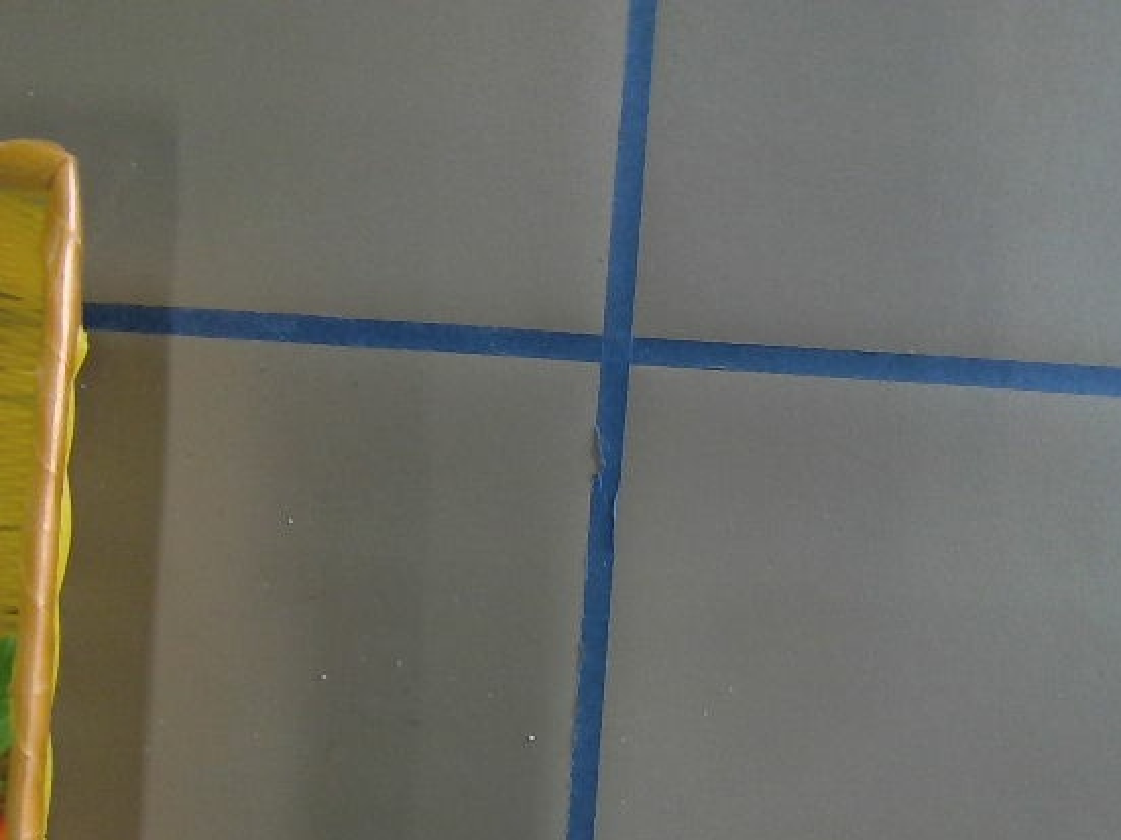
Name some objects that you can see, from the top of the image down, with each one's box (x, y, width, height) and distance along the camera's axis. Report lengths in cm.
blue tape: [85, 303, 517, 59]; 33.7 cm
green object: [0, 635, 18, 120]; 32.3 cm

